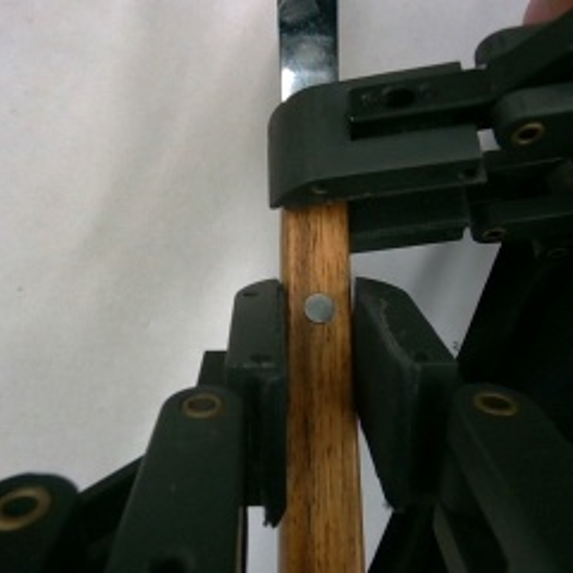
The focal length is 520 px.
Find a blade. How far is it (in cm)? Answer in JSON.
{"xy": [306, 41], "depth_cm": 10.1}
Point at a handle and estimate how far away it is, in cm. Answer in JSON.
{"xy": [318, 395], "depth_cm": 8.4}
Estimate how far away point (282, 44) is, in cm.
10.2
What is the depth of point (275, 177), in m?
0.10
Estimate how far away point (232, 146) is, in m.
0.18
